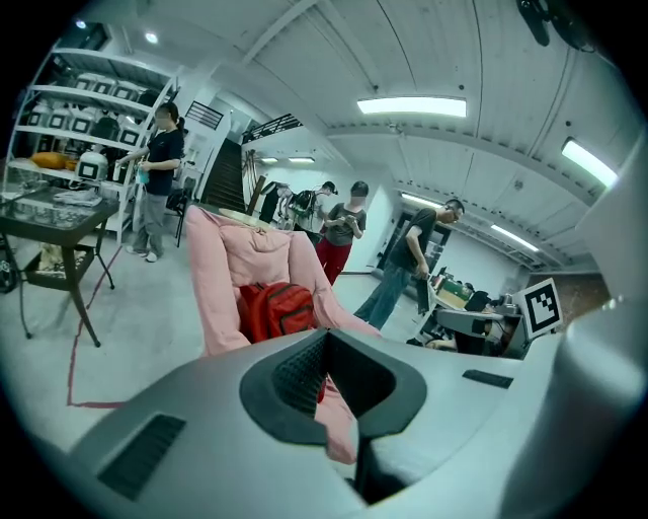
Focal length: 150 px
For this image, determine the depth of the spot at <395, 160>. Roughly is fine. About 2.9 m from the camera.
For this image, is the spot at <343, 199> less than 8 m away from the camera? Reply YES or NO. YES.
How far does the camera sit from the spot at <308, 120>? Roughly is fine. Looks like 2.4 m.
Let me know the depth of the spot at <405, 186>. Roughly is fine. It's roughly 3.7 m from the lens.
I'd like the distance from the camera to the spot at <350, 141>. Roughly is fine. It's 2.9 m away.
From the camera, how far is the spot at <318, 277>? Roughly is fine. Somewhere near 0.8 m.
